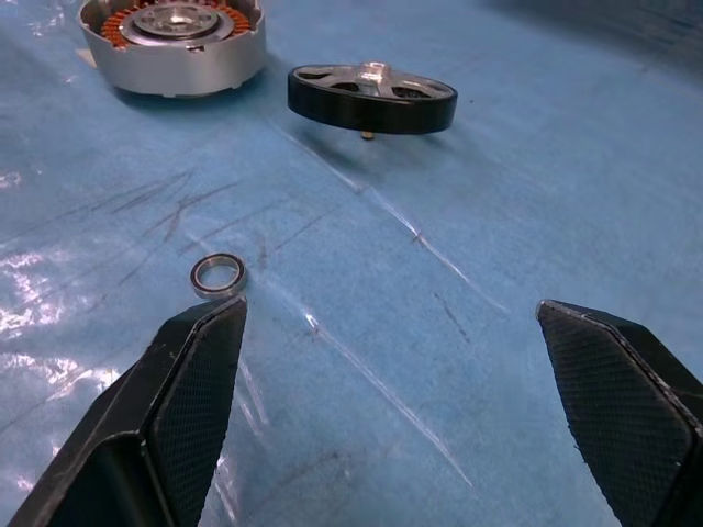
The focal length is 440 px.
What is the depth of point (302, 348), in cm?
14.8
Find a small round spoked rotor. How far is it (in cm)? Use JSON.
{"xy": [369, 98], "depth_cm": 18.5}
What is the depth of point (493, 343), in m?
0.15
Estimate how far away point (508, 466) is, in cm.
12.7
